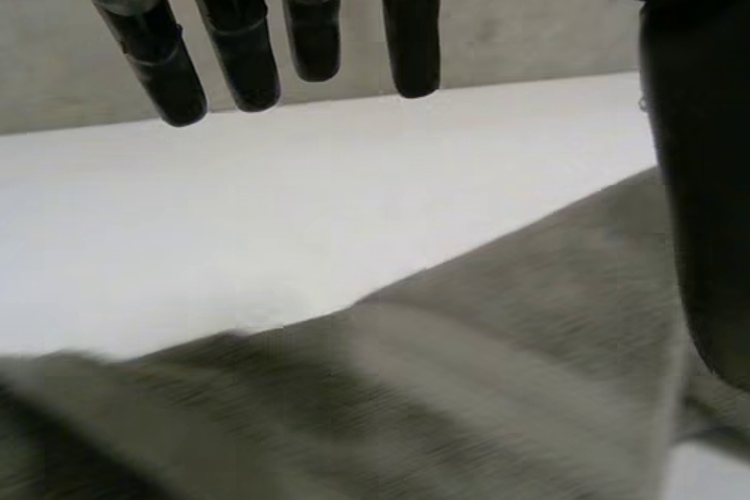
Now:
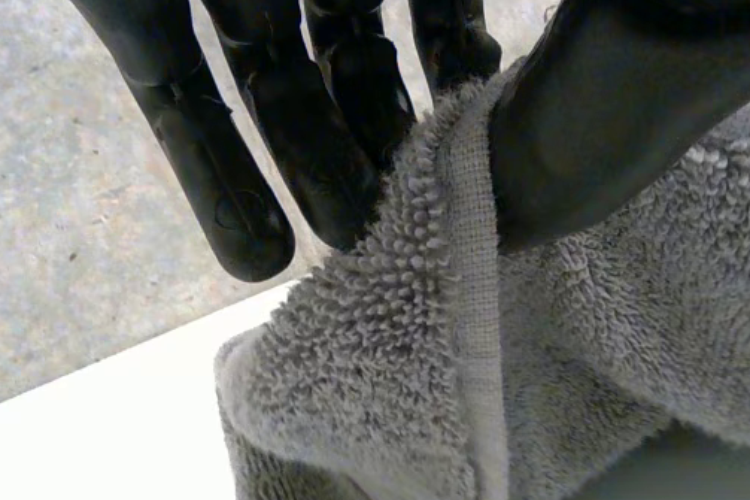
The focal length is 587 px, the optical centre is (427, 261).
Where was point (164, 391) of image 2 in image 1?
[192, 167]
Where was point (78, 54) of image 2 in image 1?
out of view
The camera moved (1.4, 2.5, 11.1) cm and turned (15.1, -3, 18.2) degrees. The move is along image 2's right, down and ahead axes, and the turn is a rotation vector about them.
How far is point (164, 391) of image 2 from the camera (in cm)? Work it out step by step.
Same point in image 1: (192, 167)
Lens distortion: small
Without the rotation = (192, 167) rotated by (-15.1, 3, -18.2) degrees = (232, 393)
Disparity in x = 232 − 164 = 68 px
Pixels from centre = 232 − 427 = -195 px
Depth = (focal length × move right − pixels from centre × move ahead) ÷ disparity = (587 × 1.4 − (-195) × 11.1) ÷ 68 = (821.8 − (-2164.5)) ÷ 68 = 2986.3 ÷ 68 = 43.9 cm
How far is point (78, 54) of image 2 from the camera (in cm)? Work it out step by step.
Same point in image 1: out of view, so can't triangulate
Estimated depth ≈ 51.5 cm
